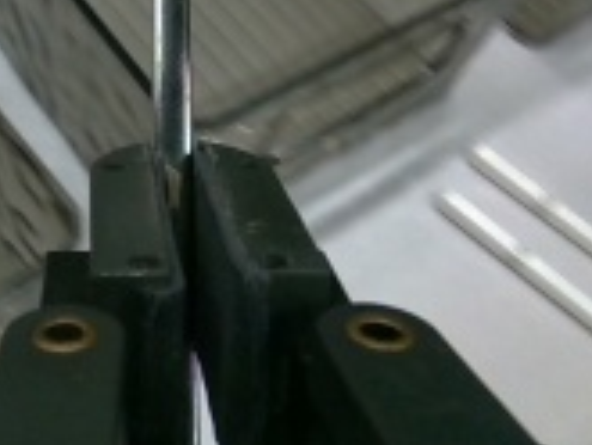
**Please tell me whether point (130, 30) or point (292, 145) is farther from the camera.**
point (130, 30)

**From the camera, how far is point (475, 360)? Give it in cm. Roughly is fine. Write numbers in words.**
twenty-eight centimetres

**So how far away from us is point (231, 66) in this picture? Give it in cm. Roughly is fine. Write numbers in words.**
thirty-one centimetres

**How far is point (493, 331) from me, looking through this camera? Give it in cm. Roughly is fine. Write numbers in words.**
twenty-eight centimetres

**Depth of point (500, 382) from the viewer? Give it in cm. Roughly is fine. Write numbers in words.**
twenty-seven centimetres

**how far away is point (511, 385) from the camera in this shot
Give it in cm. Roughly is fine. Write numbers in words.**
twenty-eight centimetres

